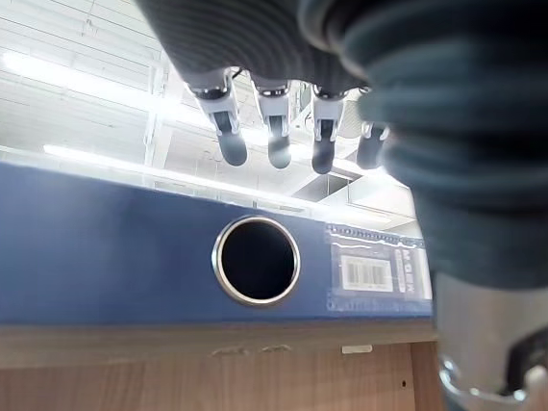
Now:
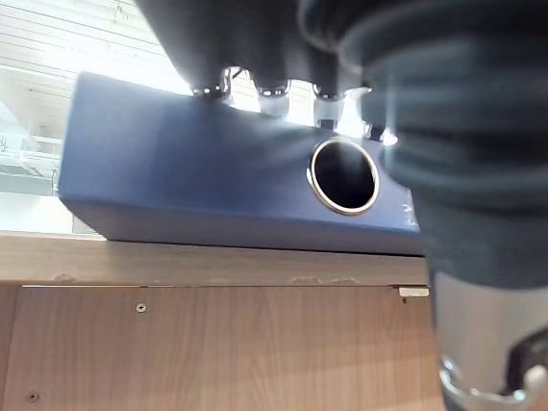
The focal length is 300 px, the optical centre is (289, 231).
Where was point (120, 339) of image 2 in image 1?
[41, 391]
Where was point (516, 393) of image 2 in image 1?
on the gripper
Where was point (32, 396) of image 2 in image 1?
out of view
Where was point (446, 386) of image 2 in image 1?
on the gripper
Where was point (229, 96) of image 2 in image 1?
on the gripper
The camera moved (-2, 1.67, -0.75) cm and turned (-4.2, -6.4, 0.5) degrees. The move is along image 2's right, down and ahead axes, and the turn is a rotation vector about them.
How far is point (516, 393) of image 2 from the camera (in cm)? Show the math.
Same point in image 1: it moves with the camera, so can't triangulate
Estimated depth ≈ 7.3 cm
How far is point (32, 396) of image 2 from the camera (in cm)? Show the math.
Same point in image 1: out of view, so can't triangulate
Estimated depth ≈ 31.9 cm
